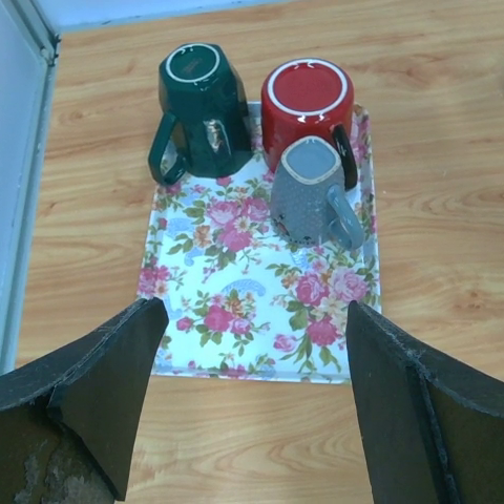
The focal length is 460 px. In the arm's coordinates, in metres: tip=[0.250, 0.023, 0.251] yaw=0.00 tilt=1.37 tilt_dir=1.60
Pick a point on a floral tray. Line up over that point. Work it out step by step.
Floral tray: pixel (256, 294)
Where the gripper would land: (284, 416)
Gap right in the picture ≈ -0.023 m
Gap up in the picture ≈ 0.105 m
Picture right, in the arm's axes = (cos(yaw), sin(yaw)) = (cos(0.00), sin(0.00)) = (1.000, 0.000)
Picture up, in the arm's axes = (-sin(yaw), cos(yaw)) = (0.000, 1.000)
Move = gap right × picture right + gap up × picture up = -0.023 × (1.000, 0.000) + 0.105 × (0.000, 1.000) = (-0.023, 0.105) m
Goal = tip + move = (0.250, 0.023) + (-0.023, 0.105) = (0.227, 0.128) m
Length of the move = √((-0.023)² + 0.105²) = 0.107 m
Lined up to begin with (within 0.02 m)? 0.107 ≥ 0.02, so no
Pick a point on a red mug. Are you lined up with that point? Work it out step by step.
Red mug: pixel (309, 88)
Where the gripper would land: (284, 416)
Gap right in the picture ≈ 0.031 m
Gap up in the picture ≈ 0.261 m
Picture right, in the arm's axes = (cos(yaw), sin(yaw)) = (cos(0.00), sin(0.00)) = (1.000, 0.000)
Picture up, in the arm's axes = (-sin(yaw), cos(yaw)) = (0.000, 1.000)
Move = gap right × picture right + gap up × picture up = 0.031 × (1.000, 0.000) + 0.261 × (0.000, 1.000) = (0.031, 0.261) m
Goal = tip + move = (0.250, 0.023) + (0.031, 0.261) = (0.281, 0.284) m
Length of the move = √(0.031² + 0.261²) = 0.263 m
Lined up (within 0.02 m)? 0.263 ≥ 0.02, so no
